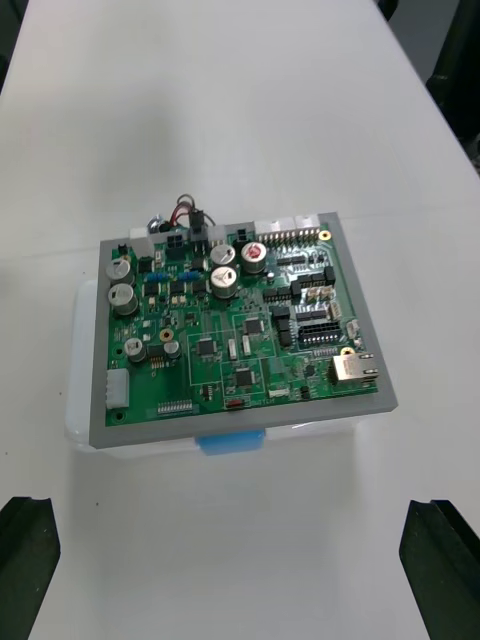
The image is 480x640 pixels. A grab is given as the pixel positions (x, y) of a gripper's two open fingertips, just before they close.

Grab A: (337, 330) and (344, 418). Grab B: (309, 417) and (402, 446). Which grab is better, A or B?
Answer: A

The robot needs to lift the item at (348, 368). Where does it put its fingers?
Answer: [[345, 344], [357, 401]]

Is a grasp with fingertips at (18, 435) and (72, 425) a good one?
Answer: No

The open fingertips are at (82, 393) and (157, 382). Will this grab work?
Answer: Yes

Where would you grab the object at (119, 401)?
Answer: [[92, 393], [147, 387]]

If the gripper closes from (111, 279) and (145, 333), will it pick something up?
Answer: No

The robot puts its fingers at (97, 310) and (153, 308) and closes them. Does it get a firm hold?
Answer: Yes

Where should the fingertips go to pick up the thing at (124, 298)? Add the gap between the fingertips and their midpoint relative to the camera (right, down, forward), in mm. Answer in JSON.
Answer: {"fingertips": [[87, 316], [164, 290]], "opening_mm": 57, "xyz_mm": [-77, -13, 281]}

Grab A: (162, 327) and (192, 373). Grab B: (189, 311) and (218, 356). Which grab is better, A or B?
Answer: A

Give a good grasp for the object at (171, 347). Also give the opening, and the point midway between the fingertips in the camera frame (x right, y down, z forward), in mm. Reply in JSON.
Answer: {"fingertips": [[165, 329], [182, 374]], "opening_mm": 36, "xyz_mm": [-41, 20, 264]}

